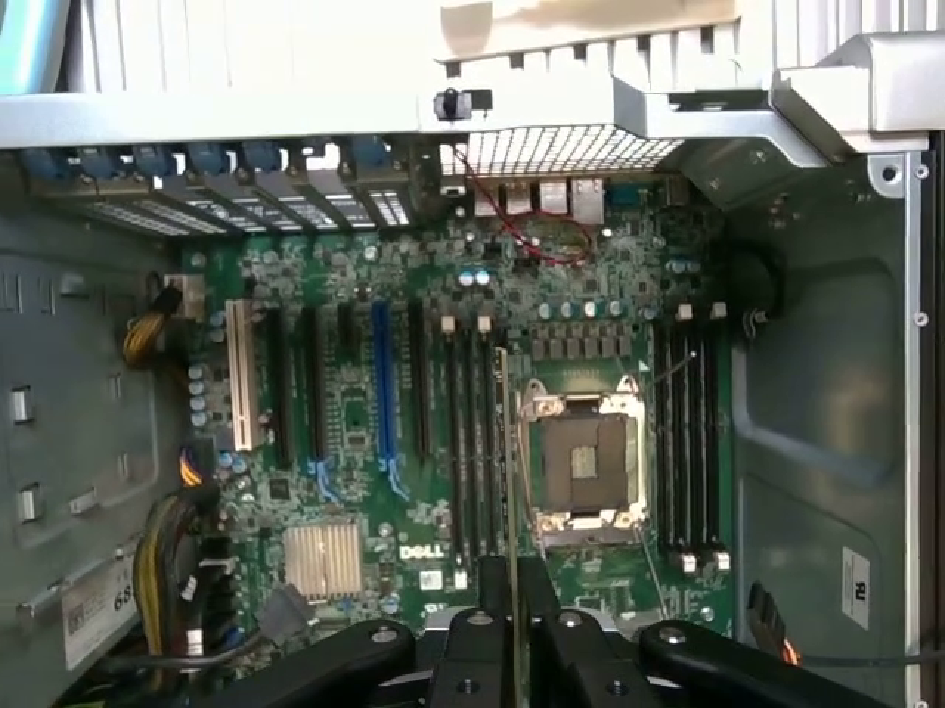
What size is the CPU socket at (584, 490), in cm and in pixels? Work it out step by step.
Physical size ≈ 9.0 cm
Opposite edges: (582, 394), (586, 544)
Apparent size = √((586 − 582)² + (544 − 394)²) = 150 px
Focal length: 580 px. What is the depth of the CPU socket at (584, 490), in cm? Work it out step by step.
Distance from the camera = focal length × physical size ÷ apparent size = 580 × 9.0 ÷ 150 = 34.8 cm
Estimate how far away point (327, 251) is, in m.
0.34
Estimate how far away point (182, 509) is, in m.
0.27
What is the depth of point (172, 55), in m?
0.35
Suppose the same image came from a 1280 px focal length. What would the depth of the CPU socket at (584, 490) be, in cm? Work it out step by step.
Distance from the camera = focal length × physical size ÷ apparent size = 1280 × 9.0 ÷ 150 = 76.8 cm
